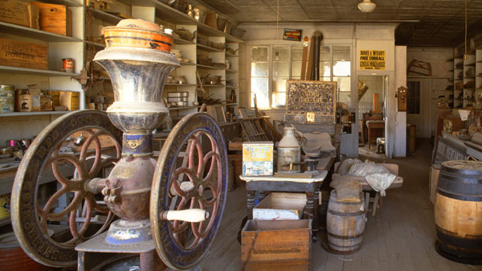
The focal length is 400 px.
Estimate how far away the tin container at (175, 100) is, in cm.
698.4
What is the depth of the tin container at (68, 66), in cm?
430.9
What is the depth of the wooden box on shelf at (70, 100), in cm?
429.3
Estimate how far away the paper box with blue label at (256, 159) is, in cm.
377.5
